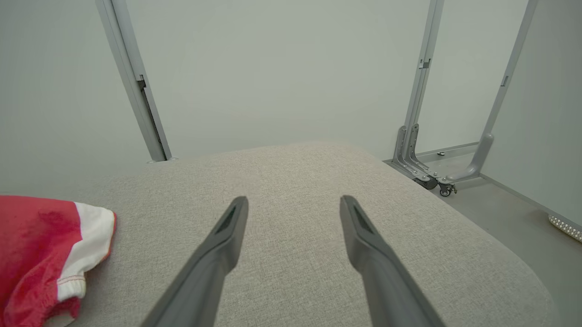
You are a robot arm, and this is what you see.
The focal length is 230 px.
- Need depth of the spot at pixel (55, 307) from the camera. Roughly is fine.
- It's about 0.16 meters away.
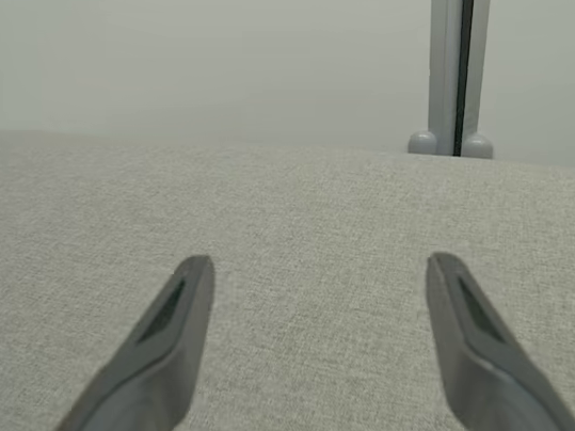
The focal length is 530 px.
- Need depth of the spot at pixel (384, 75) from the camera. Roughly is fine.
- It's about 0.70 meters away.
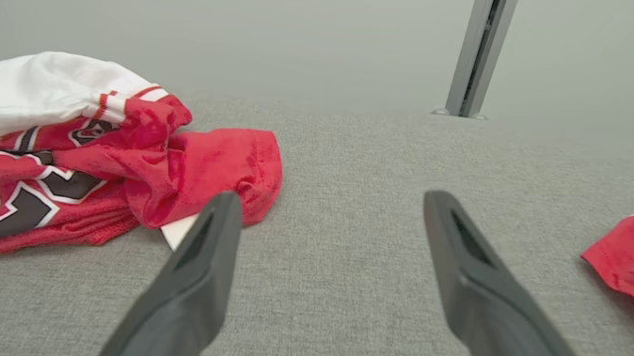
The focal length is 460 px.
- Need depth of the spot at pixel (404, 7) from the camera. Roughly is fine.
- It's about 0.74 meters away.
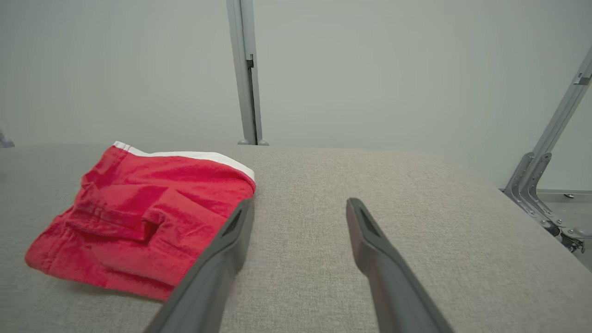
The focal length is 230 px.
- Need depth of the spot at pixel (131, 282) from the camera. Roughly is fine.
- It's about 0.18 meters away.
